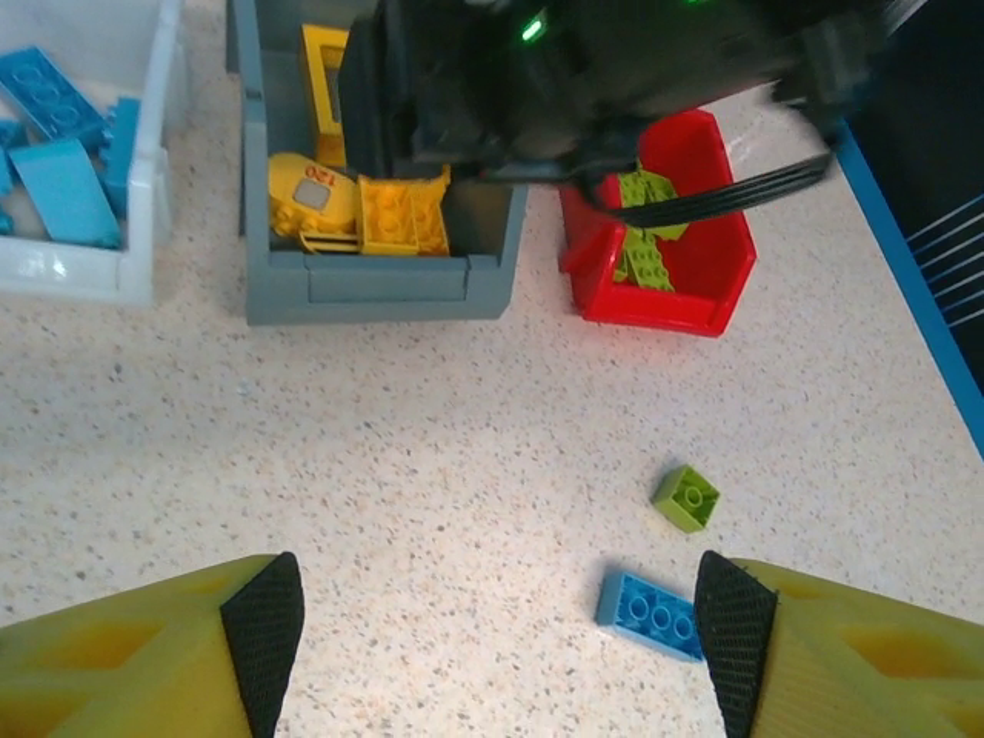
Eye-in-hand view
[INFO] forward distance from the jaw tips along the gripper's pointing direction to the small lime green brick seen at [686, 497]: 9.7 in
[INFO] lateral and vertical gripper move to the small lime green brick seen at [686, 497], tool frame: 4.8 in right, then 7.1 in down
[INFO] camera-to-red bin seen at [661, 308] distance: 16.9 in
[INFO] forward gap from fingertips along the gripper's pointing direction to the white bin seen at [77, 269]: 8.3 in
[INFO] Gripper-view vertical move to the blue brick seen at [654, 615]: down
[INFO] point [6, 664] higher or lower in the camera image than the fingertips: lower
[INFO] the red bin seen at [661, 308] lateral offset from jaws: 4.5 in right
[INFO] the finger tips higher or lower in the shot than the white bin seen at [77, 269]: lower
